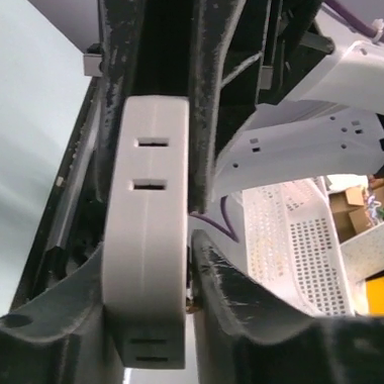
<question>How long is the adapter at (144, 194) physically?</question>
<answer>6.6 cm.</answer>
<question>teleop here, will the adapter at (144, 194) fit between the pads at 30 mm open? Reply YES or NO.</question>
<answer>YES.</answer>
